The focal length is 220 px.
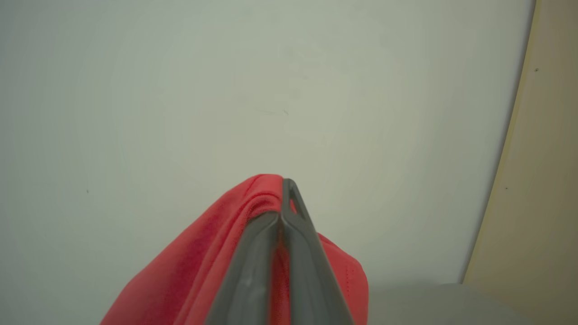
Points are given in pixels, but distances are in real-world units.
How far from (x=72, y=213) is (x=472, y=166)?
1.249 metres

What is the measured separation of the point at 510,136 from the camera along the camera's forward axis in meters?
0.696

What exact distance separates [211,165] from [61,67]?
0.354 metres

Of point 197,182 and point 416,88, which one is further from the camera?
point 416,88

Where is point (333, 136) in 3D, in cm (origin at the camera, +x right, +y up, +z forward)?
(12.4, 12.3, 61.6)

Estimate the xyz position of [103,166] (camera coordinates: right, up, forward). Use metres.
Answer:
(-0.416, 0.028, 0.472)

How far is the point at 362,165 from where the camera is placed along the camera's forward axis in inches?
26.23

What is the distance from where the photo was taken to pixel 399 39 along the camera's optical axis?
1.868 ft

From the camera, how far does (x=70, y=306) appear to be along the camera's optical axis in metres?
0.503

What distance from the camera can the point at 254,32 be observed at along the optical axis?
1.602ft

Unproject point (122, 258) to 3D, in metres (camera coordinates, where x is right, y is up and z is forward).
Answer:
(-0.413, -0.197, 0.523)

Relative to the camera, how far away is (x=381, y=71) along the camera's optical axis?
59.9cm

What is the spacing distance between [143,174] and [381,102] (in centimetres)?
65.8

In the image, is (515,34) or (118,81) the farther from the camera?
(515,34)

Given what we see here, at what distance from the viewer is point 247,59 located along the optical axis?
1.670ft

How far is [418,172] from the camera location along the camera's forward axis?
2.420 ft

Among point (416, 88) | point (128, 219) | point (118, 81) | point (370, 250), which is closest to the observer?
point (118, 81)

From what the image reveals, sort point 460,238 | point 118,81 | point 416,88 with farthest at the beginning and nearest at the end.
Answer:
point 460,238
point 416,88
point 118,81

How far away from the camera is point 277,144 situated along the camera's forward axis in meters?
0.578

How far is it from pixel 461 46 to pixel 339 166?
513 mm

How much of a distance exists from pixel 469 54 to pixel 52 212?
3.904ft

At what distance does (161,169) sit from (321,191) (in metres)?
0.423

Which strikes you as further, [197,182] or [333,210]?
[333,210]
